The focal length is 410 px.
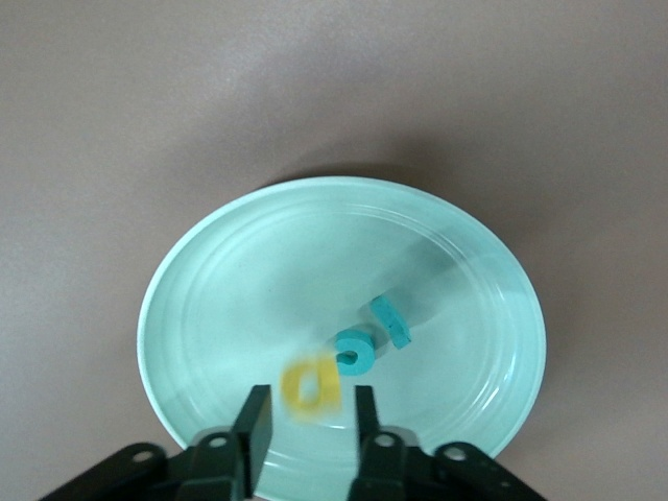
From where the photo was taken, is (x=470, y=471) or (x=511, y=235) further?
(x=511, y=235)

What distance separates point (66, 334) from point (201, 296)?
0.086 metres

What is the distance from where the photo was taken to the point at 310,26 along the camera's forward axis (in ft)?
0.529

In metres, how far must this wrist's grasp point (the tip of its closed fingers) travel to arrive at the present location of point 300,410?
0.038

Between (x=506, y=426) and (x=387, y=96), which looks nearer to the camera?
(x=387, y=96)

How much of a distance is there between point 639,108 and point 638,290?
0.297 ft

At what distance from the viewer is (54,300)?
0.211 meters

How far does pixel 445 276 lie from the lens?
0.194 m

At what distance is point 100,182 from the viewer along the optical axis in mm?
187

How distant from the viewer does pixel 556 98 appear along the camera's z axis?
17.0 cm

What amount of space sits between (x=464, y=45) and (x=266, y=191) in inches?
3.92

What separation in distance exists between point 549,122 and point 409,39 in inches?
2.76

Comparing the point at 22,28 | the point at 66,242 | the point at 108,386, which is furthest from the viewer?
the point at 108,386

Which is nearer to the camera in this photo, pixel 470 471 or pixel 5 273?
pixel 470 471

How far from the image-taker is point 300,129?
17.6cm

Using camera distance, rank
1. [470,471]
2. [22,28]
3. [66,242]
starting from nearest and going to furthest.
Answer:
[470,471]
[22,28]
[66,242]

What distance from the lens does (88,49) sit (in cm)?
16.6

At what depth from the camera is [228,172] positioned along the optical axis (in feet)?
0.603

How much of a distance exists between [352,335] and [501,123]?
0.121 metres

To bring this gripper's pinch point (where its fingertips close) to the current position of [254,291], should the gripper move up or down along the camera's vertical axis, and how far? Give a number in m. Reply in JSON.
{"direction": "up", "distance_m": 0.044}

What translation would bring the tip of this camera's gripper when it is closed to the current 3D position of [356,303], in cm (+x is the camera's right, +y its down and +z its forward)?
(2.0, -3.8, 3.9)

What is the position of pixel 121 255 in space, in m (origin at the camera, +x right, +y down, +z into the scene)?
(-0.108, 0.000, 0.201)

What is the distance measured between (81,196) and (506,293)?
20.3 centimetres

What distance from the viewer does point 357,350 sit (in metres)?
0.207

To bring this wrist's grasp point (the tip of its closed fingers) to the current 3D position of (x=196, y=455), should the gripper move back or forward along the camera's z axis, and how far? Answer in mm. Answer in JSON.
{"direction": "back", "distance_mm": 54}

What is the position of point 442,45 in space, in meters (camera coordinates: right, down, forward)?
(0.042, -0.085, 0.163)

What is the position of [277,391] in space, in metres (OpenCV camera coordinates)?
(-0.033, 0.076, 0.224)
